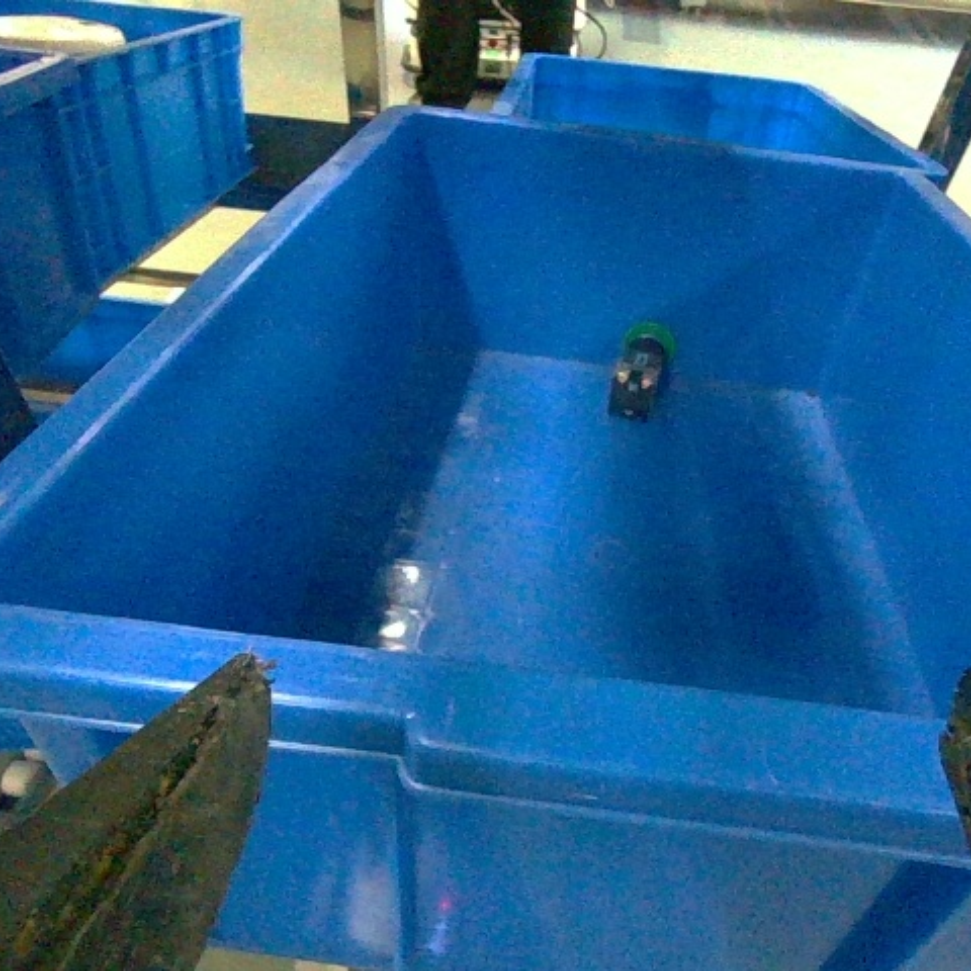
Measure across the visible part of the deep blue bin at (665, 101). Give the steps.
True size ≈ 35.3 cm
Opposite edges: (513, 77), (895, 138)
Size in the image = √((895 − 513)² + (138 − 77)²) = 387 px
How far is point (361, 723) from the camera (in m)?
0.155
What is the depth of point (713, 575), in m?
0.461
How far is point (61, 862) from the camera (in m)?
0.064
